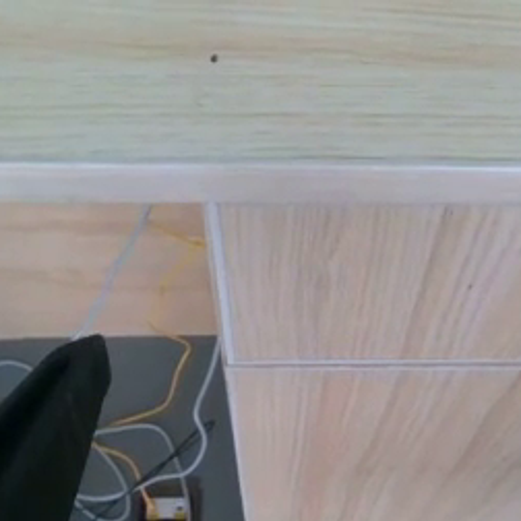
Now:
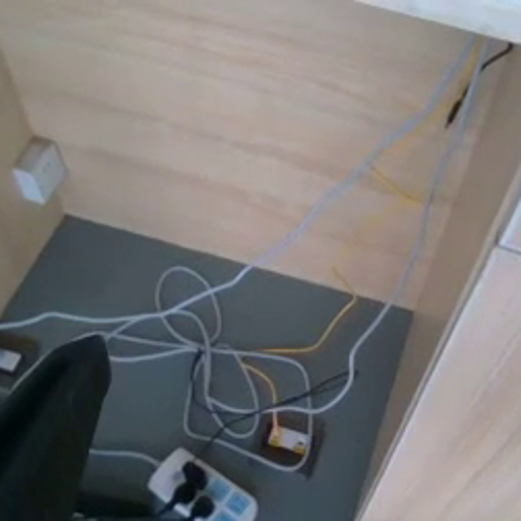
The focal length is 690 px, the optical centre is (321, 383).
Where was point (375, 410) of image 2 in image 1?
hidden
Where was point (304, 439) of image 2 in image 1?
[183, 502]
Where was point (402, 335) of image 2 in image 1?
hidden
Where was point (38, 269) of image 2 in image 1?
out of view
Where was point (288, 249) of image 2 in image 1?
[106, 313]
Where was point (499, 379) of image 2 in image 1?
[306, 458]
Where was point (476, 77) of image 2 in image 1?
hidden
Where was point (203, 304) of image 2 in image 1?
hidden
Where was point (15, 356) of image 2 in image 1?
out of view
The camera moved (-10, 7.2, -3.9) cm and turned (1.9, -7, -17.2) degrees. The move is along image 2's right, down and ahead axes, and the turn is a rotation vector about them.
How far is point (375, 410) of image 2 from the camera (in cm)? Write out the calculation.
Same point in image 1: hidden, so can't triangulate
Depth by eye ≈ 106.0 cm
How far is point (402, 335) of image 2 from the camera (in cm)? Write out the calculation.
Same point in image 1: hidden, so can't triangulate
Depth by eye ≈ 110.3 cm
